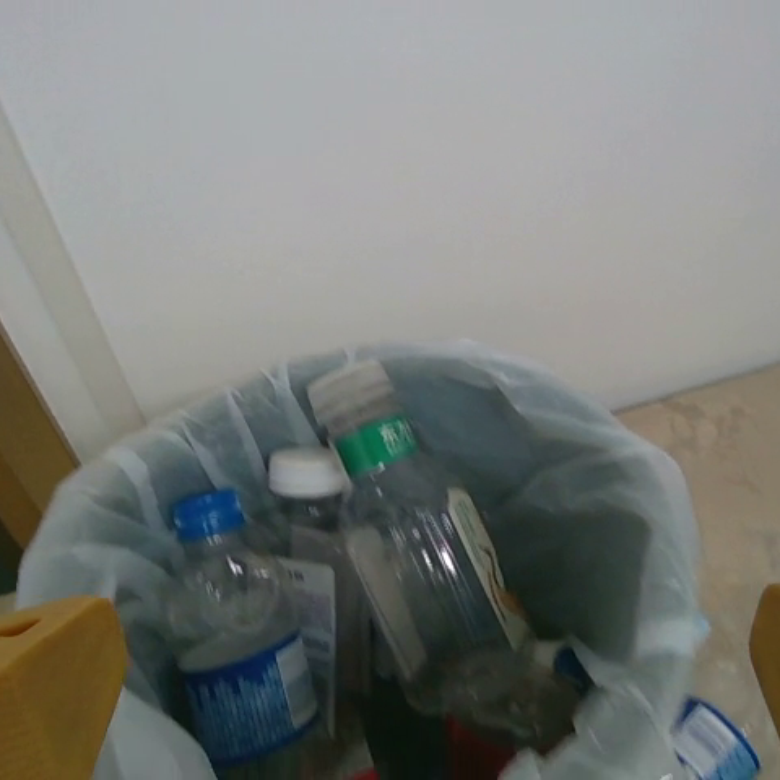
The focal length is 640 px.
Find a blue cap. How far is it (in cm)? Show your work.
Location: (202, 515)
Edge pixels: (174, 522), (240, 507)
Span in pixels = sqrt((240 - 174)^2 + (522 - 507)^2) = 68 px
True span ≈ 3.0 cm
Depth = focal length * true span / span in pixels = 640 * 3.0 / 68 = 28.2 cm
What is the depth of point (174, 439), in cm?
29.5
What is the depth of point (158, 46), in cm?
39.0
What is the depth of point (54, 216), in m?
0.428
